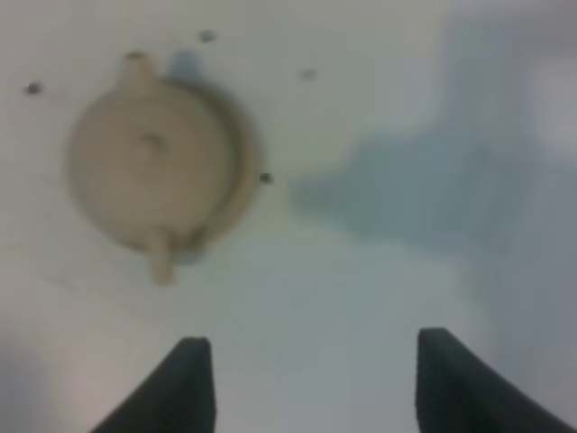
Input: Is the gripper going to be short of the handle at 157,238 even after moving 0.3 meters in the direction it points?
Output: no
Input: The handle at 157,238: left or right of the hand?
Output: left
